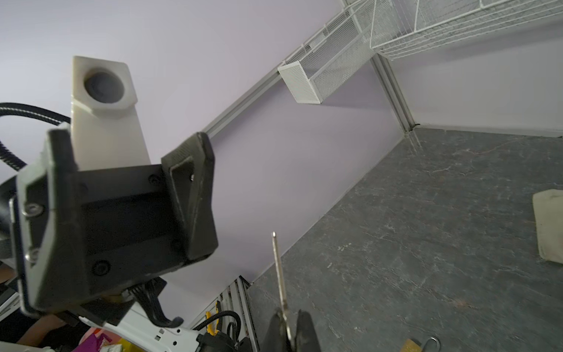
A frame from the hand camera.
Estimate how far the surface at [478, 199] lies from the surface at [333, 155] in the physical scene. Use inches. 15.5
is the camera less than 20 inches away from the surface at [532, 325] Yes
Which is nearest the camera out of the surface at [478, 199] and the surface at [257, 38]? surface at [478, 199]
Quick one: depth of the surface at [333, 155]? Use inches. 30.9
